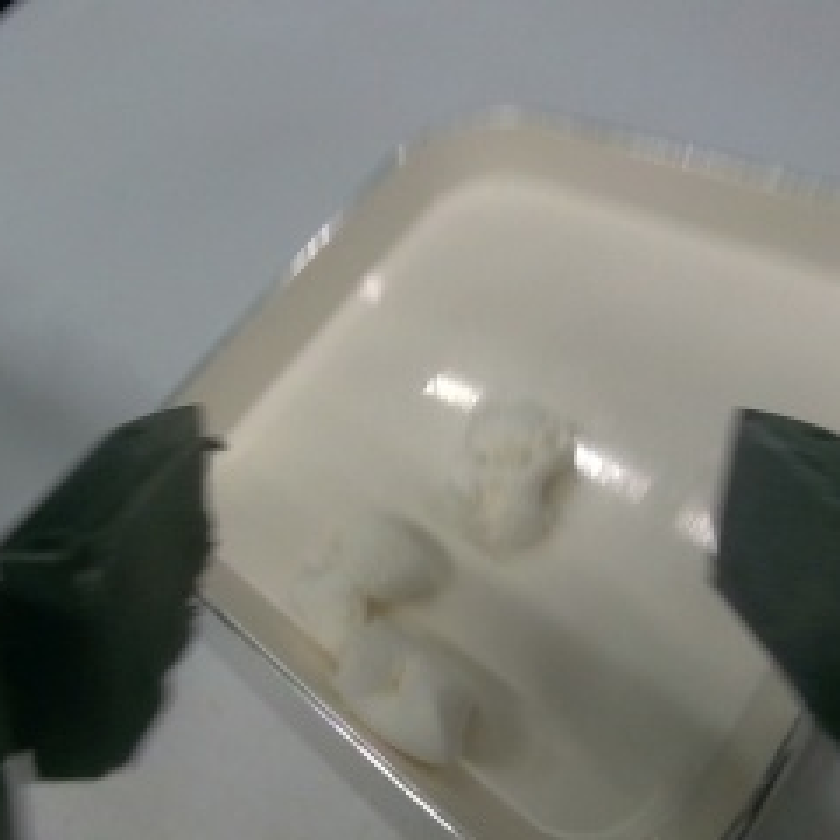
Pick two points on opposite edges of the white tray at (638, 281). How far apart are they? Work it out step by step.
Real size ≈ 15.5 cm
Opposite edges: (377, 763), (716, 158)
Apparent size = sqrt((716 - 377)^2 + (763 - 158)^2) = 694 px
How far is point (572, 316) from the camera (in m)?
0.191
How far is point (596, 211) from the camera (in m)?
0.206
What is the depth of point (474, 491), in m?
0.168
